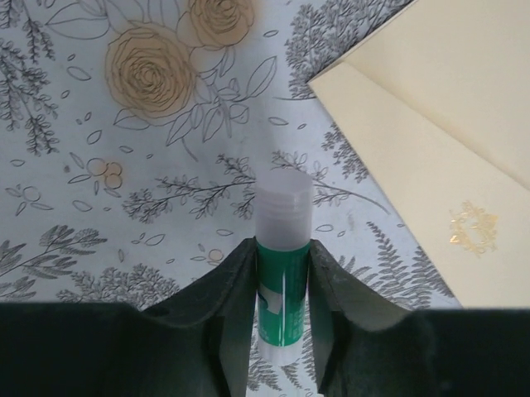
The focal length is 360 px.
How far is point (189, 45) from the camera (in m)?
0.152
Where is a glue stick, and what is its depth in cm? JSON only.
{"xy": [283, 185], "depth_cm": 11.4}
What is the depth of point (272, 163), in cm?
17.2
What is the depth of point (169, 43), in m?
0.152
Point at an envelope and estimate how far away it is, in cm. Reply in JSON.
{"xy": [466, 99], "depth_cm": 16.1}
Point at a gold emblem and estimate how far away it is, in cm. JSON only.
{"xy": [474, 223], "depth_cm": 18.3}
